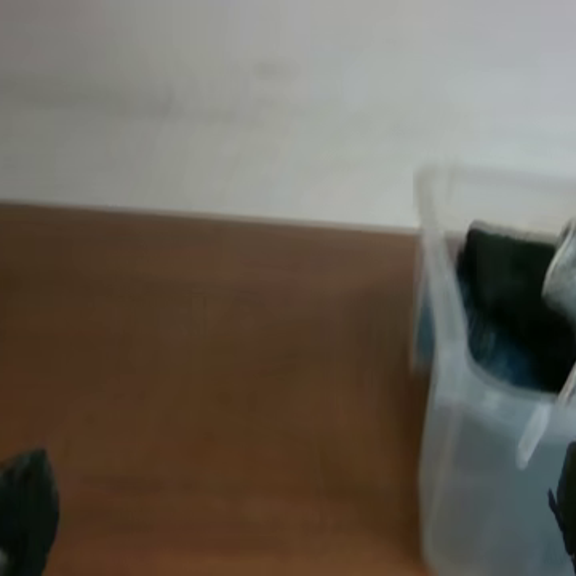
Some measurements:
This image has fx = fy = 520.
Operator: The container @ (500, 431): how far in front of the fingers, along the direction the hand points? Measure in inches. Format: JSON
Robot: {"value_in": 3.3}
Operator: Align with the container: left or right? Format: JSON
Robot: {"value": "right"}
